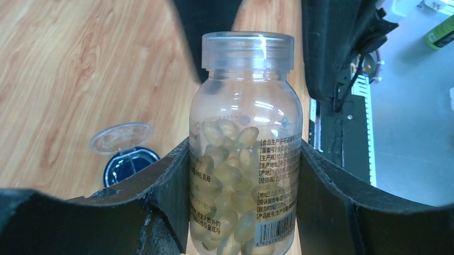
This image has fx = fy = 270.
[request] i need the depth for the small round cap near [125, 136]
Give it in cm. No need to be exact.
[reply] 37cm
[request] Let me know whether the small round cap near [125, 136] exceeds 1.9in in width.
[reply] No
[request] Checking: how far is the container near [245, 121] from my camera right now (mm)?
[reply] 98mm
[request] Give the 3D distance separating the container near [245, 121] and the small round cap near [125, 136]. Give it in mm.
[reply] 322mm
